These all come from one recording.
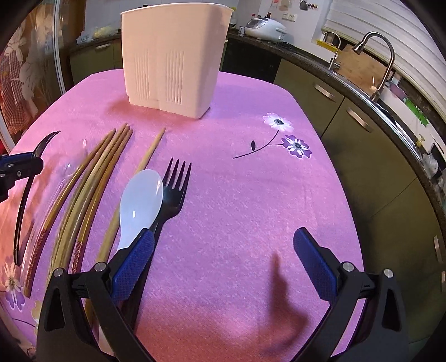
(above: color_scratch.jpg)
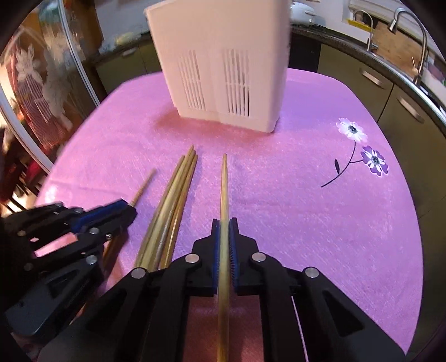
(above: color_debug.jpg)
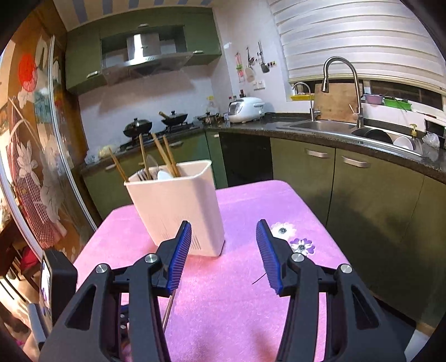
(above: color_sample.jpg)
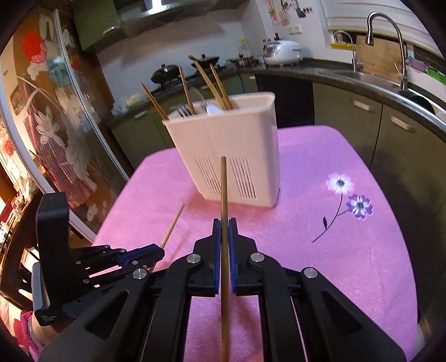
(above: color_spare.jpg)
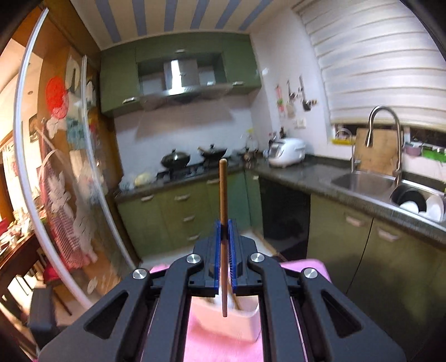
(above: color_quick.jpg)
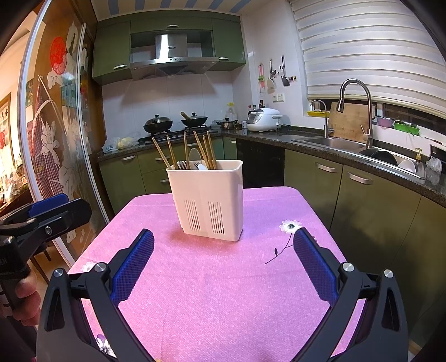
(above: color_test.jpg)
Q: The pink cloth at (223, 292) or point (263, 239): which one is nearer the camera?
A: pink cloth at (223, 292)
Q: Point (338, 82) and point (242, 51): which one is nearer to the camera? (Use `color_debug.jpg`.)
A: point (242, 51)
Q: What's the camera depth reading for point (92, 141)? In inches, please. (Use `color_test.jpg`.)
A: 51.5
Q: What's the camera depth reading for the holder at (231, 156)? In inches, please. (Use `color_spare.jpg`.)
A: 8.3
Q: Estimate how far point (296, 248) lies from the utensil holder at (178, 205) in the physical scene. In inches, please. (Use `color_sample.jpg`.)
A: 8.2
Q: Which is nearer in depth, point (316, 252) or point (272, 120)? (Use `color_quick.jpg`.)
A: point (316, 252)
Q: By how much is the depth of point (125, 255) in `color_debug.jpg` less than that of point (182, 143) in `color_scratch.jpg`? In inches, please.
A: 2.6
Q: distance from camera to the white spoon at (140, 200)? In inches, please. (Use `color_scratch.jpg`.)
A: 5.0
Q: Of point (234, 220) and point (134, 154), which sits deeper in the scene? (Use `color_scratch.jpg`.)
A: point (134, 154)
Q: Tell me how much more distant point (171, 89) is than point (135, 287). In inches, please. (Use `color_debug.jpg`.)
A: 4.9
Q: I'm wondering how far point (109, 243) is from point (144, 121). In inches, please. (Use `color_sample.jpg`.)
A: 57.3
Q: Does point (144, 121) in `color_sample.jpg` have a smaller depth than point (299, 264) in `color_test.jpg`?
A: no
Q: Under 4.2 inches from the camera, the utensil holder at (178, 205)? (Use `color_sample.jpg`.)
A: no
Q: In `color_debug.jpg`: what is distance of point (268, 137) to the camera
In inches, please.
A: 7.2
